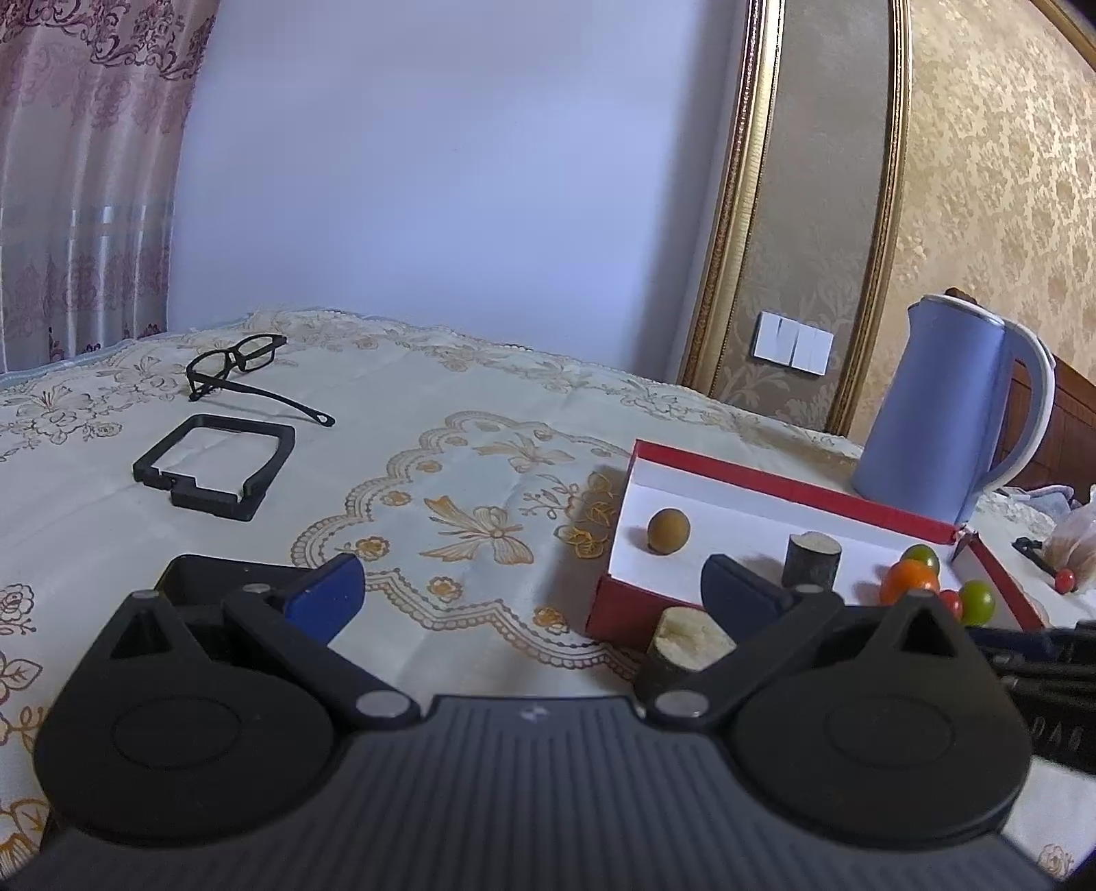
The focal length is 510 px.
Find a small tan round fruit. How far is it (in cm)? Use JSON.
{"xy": [668, 530], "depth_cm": 28.3}
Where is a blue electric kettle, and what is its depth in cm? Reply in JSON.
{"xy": [930, 447], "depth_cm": 38.1}
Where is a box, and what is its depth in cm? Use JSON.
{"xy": [744, 515], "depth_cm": 35.3}
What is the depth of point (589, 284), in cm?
96.9
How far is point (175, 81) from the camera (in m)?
0.764
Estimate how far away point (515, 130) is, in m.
0.877
